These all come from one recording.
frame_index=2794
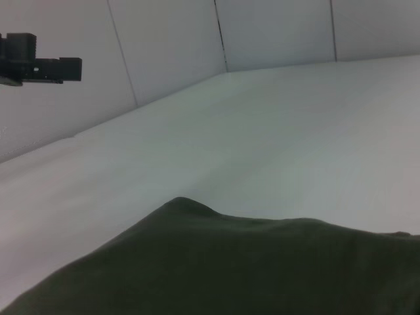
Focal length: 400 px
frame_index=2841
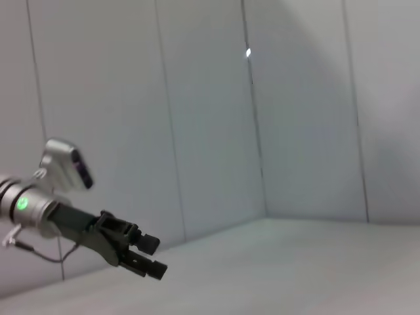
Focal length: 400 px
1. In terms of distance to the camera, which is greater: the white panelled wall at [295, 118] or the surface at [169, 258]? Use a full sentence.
As for the white panelled wall at [295, 118] and the surface at [169, 258], the farther away is the white panelled wall at [295, 118].
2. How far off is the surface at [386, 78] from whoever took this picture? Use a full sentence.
Looking through the camera, the surface at [386, 78] is about 109.5cm away.
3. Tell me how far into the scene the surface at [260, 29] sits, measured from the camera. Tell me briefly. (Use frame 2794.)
The scene depth at the surface at [260, 29] is 118.3cm.
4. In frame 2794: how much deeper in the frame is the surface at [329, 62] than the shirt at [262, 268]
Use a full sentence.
Measured from the camera, the surface at [329, 62] sits behind the shirt at [262, 268] by 77.8cm.
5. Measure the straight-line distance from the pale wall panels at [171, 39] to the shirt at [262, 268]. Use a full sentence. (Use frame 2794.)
Taking depth into account, the pale wall panels at [171, 39] and the shirt at [262, 268] are 96.8cm apart.
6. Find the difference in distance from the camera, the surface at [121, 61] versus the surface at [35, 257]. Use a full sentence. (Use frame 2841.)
The depth offset of the surface at [121, 61] relative to the surface at [35, 257] is 19.4cm.
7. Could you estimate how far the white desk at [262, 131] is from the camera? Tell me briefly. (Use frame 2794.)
The white desk at [262, 131] sits 65.3cm from the camera.
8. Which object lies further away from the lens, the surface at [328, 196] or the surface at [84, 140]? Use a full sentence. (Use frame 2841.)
Out of the surface at [328, 196] and the surface at [84, 140], the one further from the camera is the surface at [328, 196].
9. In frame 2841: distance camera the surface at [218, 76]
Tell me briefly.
The surface at [218, 76] sits 135.1cm from the camera.
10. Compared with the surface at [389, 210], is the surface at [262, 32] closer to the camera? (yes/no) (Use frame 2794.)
no
